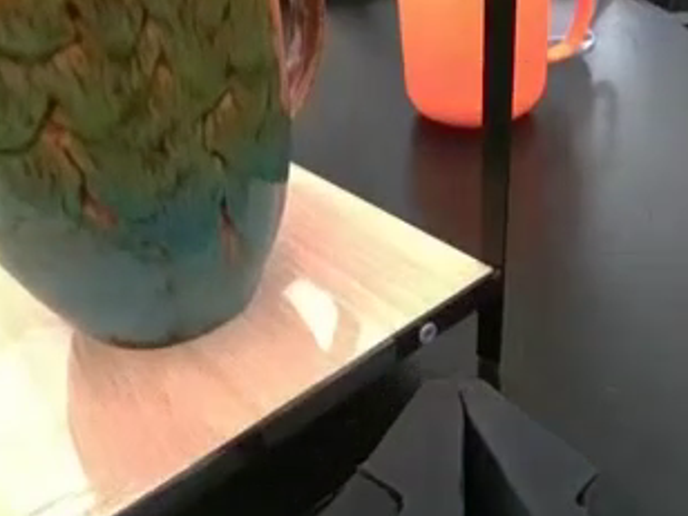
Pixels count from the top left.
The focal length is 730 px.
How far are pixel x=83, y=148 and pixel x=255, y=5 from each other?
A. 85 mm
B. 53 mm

B. 53 mm

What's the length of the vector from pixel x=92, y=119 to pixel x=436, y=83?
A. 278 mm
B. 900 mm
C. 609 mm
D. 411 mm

A. 278 mm

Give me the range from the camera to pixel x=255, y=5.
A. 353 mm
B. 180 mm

B. 180 mm

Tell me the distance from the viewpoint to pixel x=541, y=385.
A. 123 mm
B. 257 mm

B. 257 mm

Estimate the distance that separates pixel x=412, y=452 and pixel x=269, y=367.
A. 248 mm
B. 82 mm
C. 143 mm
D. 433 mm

C. 143 mm

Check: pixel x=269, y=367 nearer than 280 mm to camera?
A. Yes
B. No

A. Yes

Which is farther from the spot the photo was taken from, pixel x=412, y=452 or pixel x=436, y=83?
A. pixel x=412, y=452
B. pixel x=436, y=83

B. pixel x=436, y=83

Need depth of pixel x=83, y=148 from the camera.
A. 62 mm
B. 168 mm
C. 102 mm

B. 168 mm

